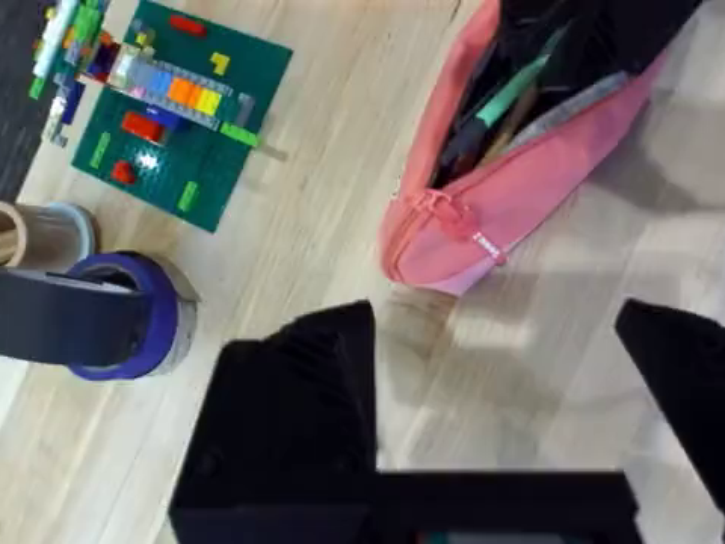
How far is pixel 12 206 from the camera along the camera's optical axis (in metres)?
0.426

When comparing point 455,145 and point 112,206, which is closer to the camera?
point 455,145

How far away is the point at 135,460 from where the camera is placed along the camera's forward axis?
451 mm

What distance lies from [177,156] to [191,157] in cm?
1.3

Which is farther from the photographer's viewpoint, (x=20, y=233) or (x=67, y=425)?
(x=67, y=425)

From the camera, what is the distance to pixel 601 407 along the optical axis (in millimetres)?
355

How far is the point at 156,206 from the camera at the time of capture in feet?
1.533

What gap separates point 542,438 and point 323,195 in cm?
23.5

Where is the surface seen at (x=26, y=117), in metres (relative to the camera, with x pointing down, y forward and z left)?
(-0.470, 1.695, 1.021)

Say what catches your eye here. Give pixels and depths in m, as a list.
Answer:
- bag (527, 180): 0.308 m
- brown roll (23, 234): 0.422 m
- blue tape roll (163, 316): 0.407 m

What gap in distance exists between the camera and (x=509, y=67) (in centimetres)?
31.0

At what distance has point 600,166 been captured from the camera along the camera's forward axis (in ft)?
1.213

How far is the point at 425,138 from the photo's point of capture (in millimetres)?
317

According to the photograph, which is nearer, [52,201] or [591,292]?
[591,292]

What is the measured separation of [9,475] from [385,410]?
0.348m

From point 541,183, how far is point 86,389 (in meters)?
0.401

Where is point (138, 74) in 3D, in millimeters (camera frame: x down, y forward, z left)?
(-143, 403, 162)

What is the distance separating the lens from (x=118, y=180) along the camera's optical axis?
0.479m
